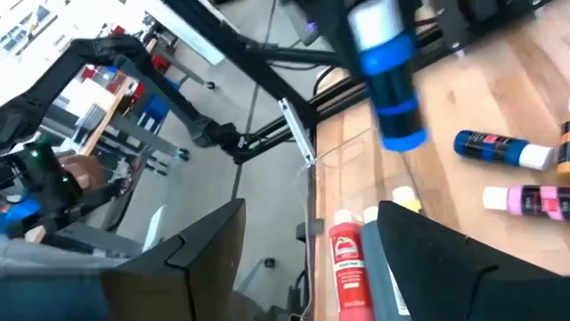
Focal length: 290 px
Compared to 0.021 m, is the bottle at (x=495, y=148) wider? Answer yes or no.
Yes.

